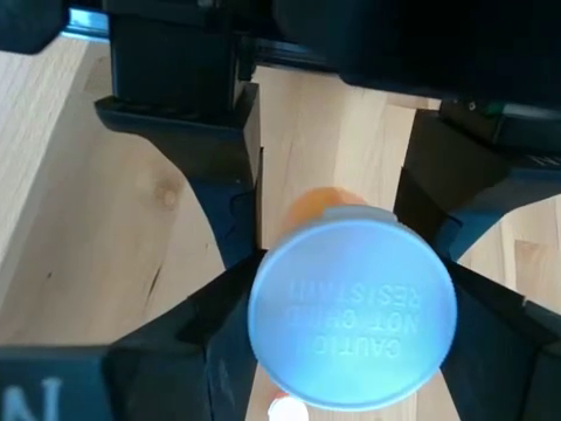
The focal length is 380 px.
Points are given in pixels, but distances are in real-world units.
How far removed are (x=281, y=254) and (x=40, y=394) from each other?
0.054 m

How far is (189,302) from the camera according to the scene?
0.075m

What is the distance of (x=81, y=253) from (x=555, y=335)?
0.363 m

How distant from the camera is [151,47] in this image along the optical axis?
0.075 m

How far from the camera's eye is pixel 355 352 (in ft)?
0.283

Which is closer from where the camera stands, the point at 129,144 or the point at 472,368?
the point at 472,368

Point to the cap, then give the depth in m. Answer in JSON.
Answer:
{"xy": [272, 291], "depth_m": 0.085}

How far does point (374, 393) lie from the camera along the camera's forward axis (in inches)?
3.46

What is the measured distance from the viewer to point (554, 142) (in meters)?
0.086

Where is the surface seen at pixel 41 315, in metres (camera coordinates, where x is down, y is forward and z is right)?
(0.087, 0.327, -0.199)

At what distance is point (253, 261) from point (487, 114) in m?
0.069

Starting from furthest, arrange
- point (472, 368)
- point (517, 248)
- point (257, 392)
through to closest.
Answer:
point (517, 248), point (257, 392), point (472, 368)

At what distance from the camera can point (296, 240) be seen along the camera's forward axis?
0.084 m

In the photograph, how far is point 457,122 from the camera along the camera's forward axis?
0.098 meters

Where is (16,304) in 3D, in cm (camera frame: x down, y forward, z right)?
(7.9, 32.9, -22.0)

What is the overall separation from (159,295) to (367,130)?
0.265 meters

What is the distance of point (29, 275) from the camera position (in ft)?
1.105
